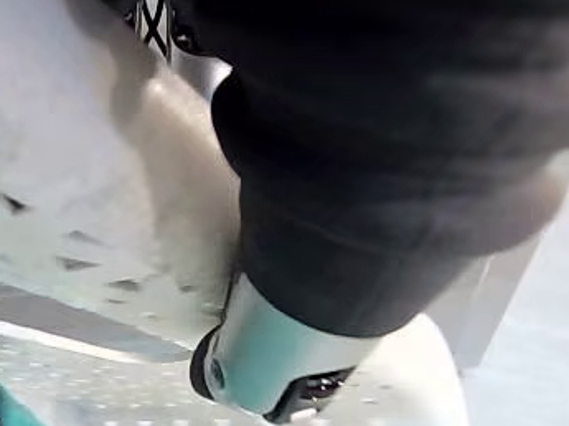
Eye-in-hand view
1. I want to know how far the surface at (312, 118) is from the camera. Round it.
about 3 inches
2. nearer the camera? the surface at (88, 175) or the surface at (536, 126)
the surface at (536, 126)
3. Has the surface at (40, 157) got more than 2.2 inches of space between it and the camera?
yes
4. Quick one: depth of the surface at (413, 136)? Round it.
about 3 inches
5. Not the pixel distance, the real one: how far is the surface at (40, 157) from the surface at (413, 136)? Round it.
about 2 inches
